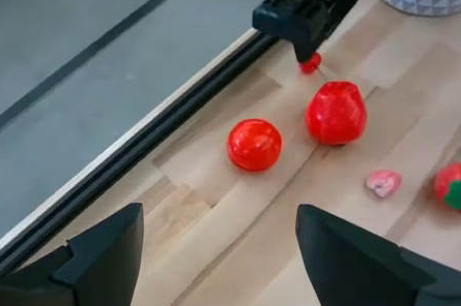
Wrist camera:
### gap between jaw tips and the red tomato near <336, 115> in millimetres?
250mm

